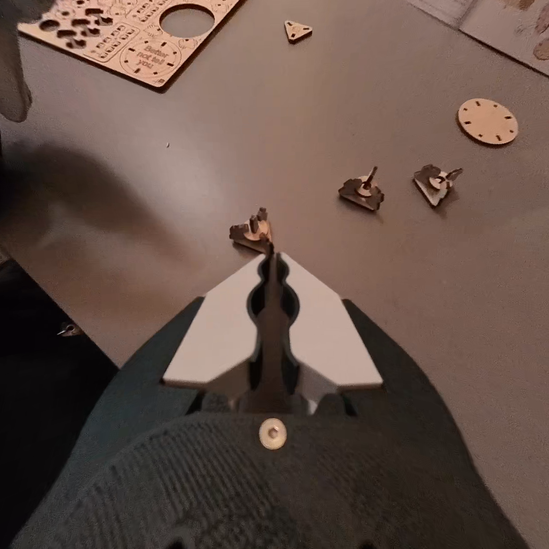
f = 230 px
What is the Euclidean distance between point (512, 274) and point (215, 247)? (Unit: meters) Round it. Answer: 0.21 meters
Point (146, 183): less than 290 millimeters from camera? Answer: Yes
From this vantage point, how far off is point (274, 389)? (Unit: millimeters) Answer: 137 millimeters
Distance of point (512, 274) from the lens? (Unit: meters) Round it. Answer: 0.17 meters
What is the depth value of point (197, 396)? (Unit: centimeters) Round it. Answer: 6 centimeters
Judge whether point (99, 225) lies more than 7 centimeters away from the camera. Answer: Yes
